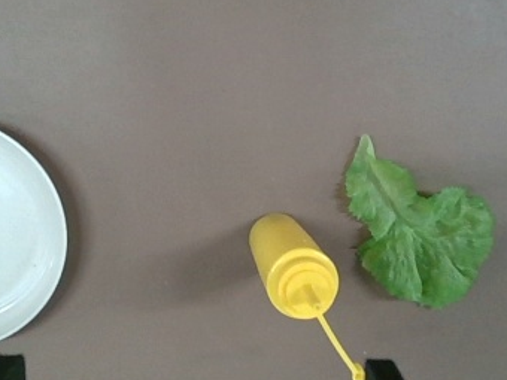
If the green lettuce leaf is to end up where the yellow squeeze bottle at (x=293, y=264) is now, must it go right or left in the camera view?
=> left
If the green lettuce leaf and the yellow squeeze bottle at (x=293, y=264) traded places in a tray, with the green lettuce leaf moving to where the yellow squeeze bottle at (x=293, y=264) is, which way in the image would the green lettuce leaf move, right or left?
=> left
